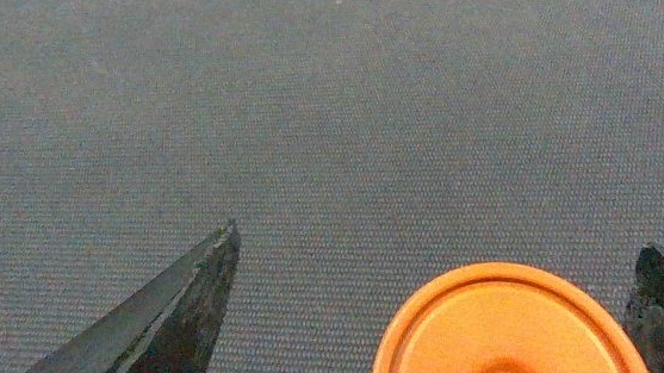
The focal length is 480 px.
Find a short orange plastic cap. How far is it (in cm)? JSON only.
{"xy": [514, 346], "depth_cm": 7.9}
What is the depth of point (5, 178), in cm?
23.0
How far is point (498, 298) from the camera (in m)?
0.08
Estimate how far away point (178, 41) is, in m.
0.28
